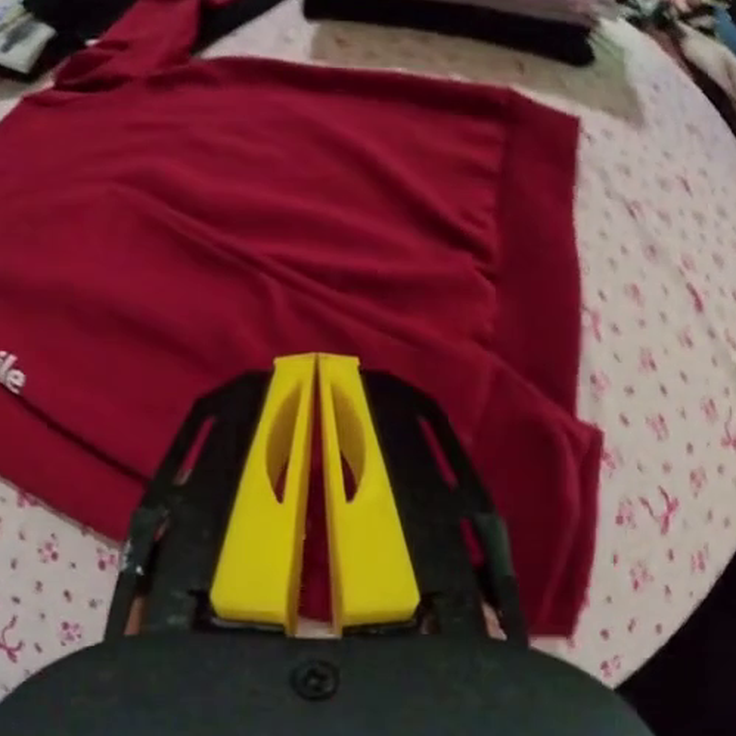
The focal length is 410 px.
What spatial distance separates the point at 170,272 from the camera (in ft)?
0.749

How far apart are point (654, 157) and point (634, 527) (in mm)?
323

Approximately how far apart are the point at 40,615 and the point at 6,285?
0.228m

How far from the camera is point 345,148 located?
273mm

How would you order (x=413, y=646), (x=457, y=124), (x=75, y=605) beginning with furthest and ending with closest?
1. (x=457, y=124)
2. (x=75, y=605)
3. (x=413, y=646)

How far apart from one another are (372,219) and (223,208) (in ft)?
0.324

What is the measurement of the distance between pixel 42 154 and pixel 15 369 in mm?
236

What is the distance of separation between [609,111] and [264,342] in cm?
39.9

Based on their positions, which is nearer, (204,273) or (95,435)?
(95,435)

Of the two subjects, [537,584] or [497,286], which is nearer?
[537,584]

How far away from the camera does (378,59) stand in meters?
0.336

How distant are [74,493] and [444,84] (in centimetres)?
37.7

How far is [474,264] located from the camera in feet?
0.756

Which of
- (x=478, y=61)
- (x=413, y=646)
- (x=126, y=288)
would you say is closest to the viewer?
(x=413, y=646)

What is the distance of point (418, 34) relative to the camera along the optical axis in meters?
0.359

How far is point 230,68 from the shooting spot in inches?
11.98

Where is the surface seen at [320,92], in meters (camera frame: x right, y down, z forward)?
(-0.033, -0.232, 0.301)

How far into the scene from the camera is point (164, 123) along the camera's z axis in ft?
0.946

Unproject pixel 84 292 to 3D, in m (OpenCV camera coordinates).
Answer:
(-0.178, -0.048, 0.219)

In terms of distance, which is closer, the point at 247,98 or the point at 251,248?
the point at 251,248

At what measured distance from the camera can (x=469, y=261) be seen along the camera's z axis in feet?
0.756

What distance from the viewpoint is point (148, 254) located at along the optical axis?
0.764 ft

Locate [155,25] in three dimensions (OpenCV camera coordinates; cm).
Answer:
(-21.5, -37.2, 31.3)
